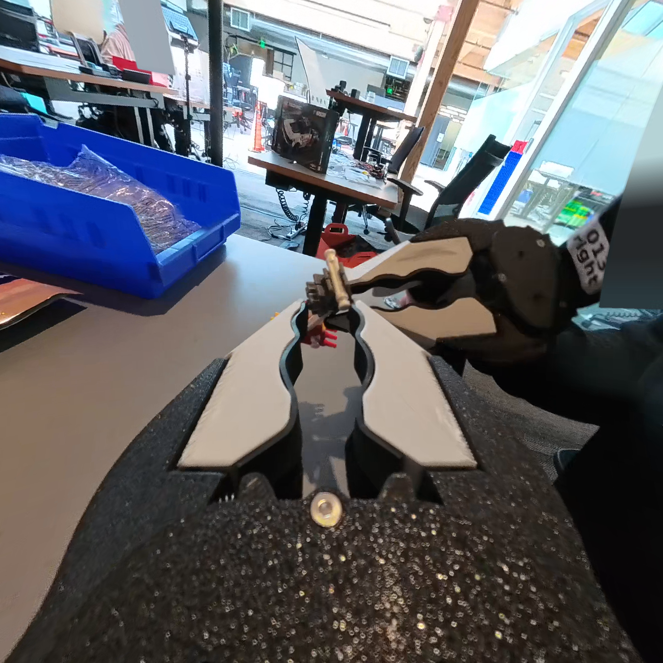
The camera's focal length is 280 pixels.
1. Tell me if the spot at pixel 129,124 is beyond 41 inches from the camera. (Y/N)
Y.
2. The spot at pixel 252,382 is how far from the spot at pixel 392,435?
~4.3 centimetres
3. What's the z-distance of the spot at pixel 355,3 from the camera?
Estimated at 437.9 centimetres.
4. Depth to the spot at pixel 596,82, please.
Somewhere near 275.3 centimetres.
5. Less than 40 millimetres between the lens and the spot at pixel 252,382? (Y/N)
N.
